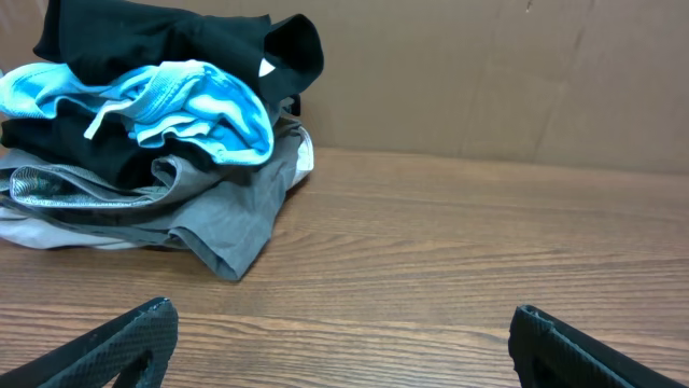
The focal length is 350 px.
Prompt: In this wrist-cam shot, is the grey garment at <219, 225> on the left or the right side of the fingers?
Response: left

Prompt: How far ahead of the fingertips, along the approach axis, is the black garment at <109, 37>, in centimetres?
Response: 23.1

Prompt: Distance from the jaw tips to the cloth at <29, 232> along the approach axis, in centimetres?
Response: 20.2

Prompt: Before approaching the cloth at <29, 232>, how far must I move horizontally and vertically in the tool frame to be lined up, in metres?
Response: left: 0.293 and down: 0.100

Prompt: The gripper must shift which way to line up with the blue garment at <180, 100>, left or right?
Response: left

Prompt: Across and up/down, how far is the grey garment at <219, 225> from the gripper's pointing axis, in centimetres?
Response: left: 11.2 and down: 8.9

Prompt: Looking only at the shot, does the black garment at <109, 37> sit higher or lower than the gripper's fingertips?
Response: higher

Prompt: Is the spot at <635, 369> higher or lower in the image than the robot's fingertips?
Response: lower

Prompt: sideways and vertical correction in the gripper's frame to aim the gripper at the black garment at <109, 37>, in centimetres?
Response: left: 18.8 and up: 6.4

